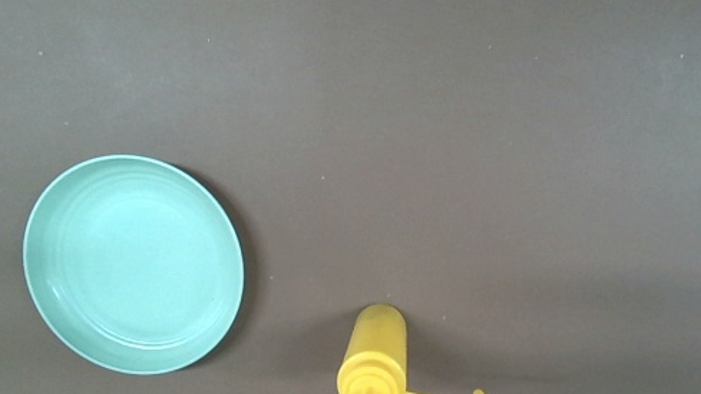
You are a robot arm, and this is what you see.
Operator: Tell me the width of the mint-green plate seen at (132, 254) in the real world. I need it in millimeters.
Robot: 198 mm
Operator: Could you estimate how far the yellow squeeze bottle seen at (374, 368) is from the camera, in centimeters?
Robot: 37 cm
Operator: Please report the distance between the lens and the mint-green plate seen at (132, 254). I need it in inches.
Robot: 20 in
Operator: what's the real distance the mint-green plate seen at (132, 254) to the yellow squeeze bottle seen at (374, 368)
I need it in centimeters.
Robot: 27 cm
